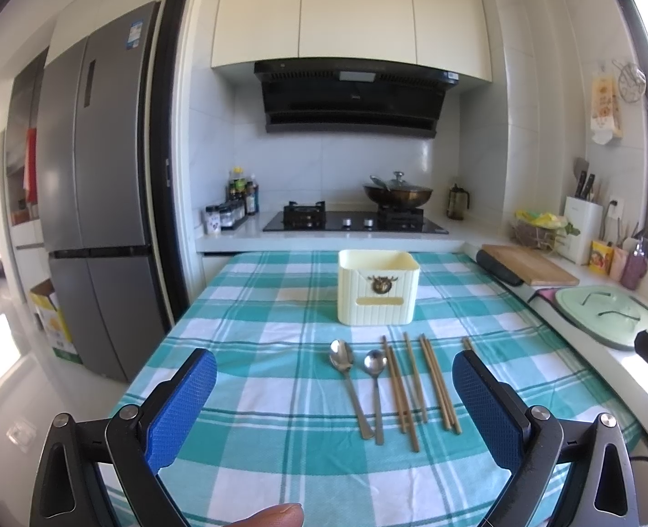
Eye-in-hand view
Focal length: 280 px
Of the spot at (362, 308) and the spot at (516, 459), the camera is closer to the spot at (516, 459).
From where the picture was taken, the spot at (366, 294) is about 54.2 centimeters away.
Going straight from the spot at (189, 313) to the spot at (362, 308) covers 39.6 centimeters.
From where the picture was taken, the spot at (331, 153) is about 143.4 centimeters away.
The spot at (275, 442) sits 30.2 centimeters from the camera.
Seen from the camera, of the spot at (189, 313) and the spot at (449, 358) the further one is the spot at (189, 313).
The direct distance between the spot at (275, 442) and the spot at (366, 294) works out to 32.5 centimeters.
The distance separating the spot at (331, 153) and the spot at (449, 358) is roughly 125.3 centimeters.
